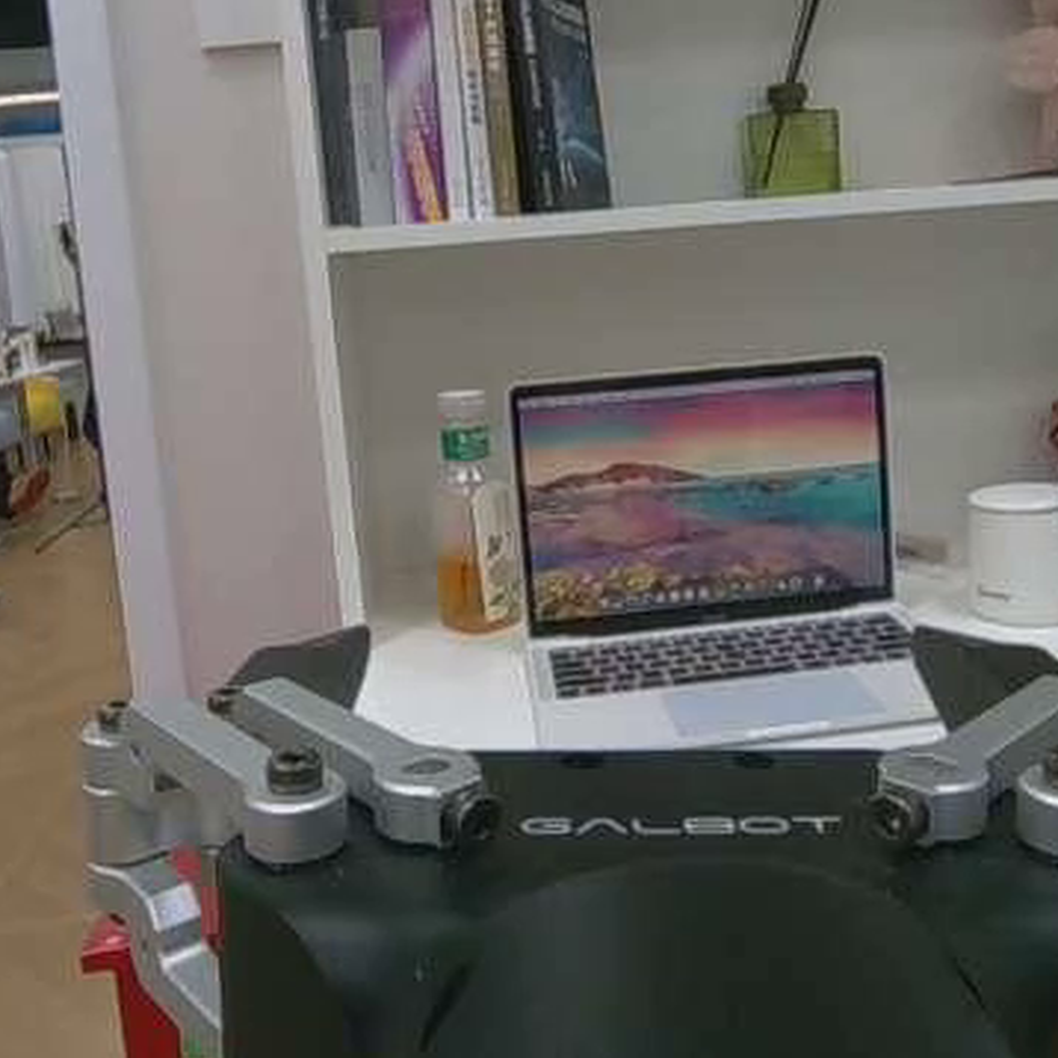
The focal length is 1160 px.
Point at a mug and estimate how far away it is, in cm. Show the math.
Location: (1035, 557)
Endpoints: (1040, 486), (1040, 625)
Apparent size = 625 − 486 = 139 px
Physical size ≈ 10.6 cm
Distance = focal length × physical size / apparent size = 1160 × 10.6 / 139 = 88.5 cm
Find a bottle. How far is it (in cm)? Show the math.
Location: (477, 557)
Endpoints: (470, 390), (482, 632)
Apparent size = √((482 − 470)² + (632 − 390)²) = 242 px
Physical size ≈ 20.3 cm
Distance = focal length × physical size / apparent size = 1160 × 20.3 / 242 = 97.3 cm
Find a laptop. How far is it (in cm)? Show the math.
Location: (707, 536)
Endpoints: (528, 573), (890, 541)
Apparent size = √((890 − 528)² + (573 − 541)²) = 363 px
Physical size ≈ 29.2 cm
Distance = focal length × physical size / apparent size = 1160 × 29.2 / 363 = 93.3 cm
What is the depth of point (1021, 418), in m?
1.248
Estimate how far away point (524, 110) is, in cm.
97.2
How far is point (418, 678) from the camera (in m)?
0.880
